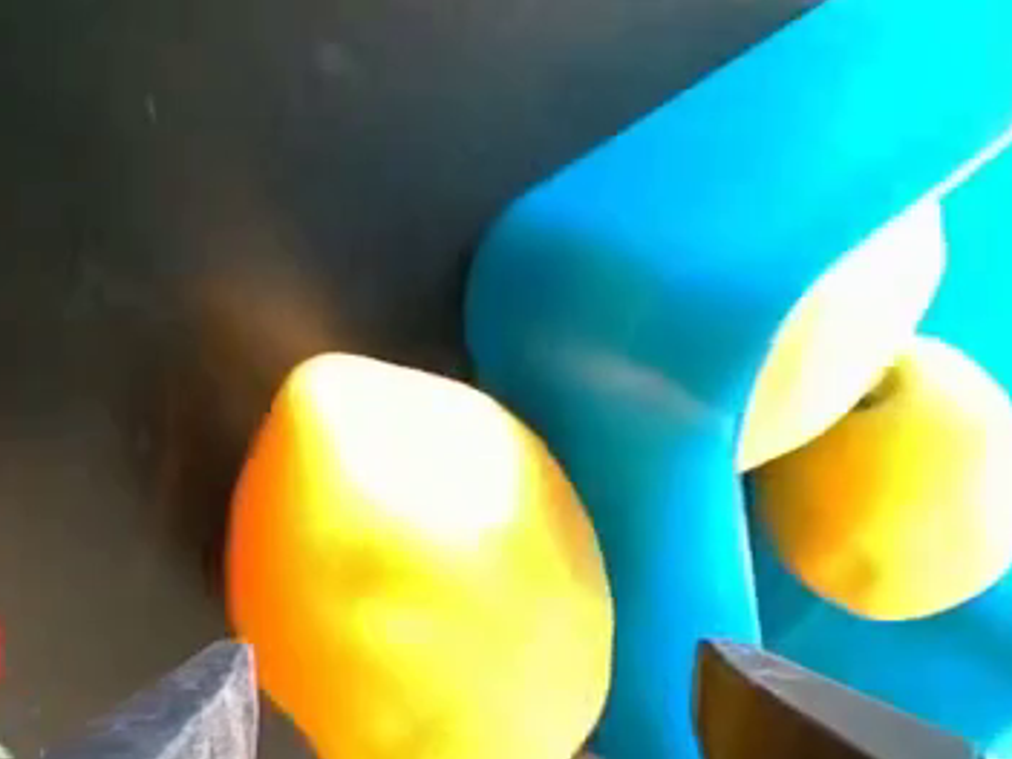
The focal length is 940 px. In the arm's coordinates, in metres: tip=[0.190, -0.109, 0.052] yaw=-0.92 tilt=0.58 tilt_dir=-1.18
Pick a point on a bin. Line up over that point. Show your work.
Bin: pixel (632, 344)
Going straight down, the gripper lands at: (420, 612)
Offset right in the image ≈ 0.035 m
Offset up in the image ≈ 0.030 m
Image right, in the arm's axes = (cos(yaw), sin(yaw)) = (cos(-0.92), sin(-0.92)) = (0.606, -0.796)
Image up, in the arm's axes = (-sin(yaw), cos(yaw)) = (0.796, 0.606)
Move = offset right × image right + offset up × image up = 0.035 × (0.606, -0.796) + 0.030 × (0.796, 0.606) = (0.045, -0.010) m
Target = tip + move = (0.190, -0.109) + (0.045, -0.010) = (0.235, -0.119) m
Distance to move = √(0.045² + (-0.010)²) = 0.046 m
Lined up to begin with (within 0.02 m)? 0.046 ≥ 0.02, so no
